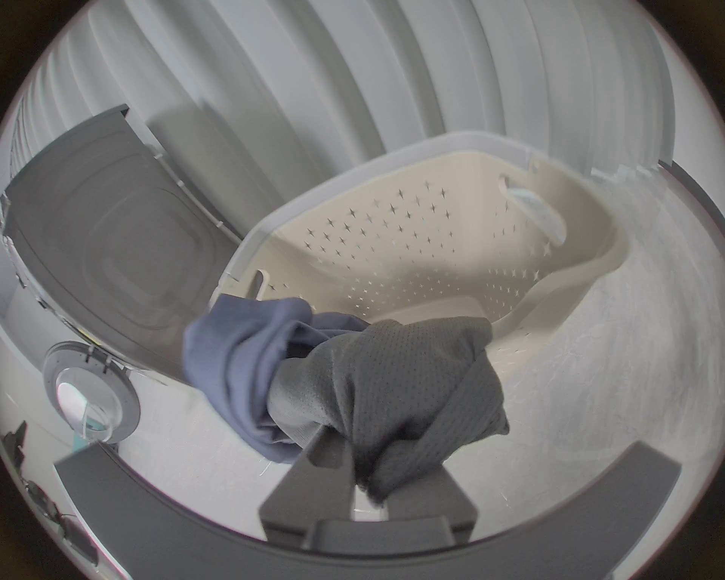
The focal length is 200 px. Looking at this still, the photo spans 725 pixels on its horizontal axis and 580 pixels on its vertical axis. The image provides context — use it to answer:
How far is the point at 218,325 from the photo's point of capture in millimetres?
144

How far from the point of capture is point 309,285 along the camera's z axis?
0.373m

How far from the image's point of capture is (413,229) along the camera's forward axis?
0.312 metres

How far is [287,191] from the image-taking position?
1.664ft

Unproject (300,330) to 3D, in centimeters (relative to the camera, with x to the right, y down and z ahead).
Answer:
(-5.0, 3.3, 15.2)

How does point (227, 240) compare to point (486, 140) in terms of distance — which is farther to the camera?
point (227, 240)

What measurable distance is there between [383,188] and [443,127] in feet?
1.265

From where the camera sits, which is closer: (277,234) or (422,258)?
(277,234)

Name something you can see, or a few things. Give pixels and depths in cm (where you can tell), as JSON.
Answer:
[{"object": "grey mesh cloth", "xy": [407, 392]}, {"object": "navy garment", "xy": [235, 355], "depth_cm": 12.2}]

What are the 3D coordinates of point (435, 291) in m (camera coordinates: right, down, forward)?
(0.171, 0.004, 0.440)

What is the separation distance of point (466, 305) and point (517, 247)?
0.247 metres

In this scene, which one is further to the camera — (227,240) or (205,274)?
(227,240)

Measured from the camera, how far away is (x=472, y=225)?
0.280 meters

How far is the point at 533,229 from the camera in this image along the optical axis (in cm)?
15.6

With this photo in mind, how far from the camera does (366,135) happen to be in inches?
16.97

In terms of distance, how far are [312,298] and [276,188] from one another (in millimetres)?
355

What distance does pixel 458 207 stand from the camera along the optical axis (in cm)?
27.0

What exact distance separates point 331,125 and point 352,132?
0.056m
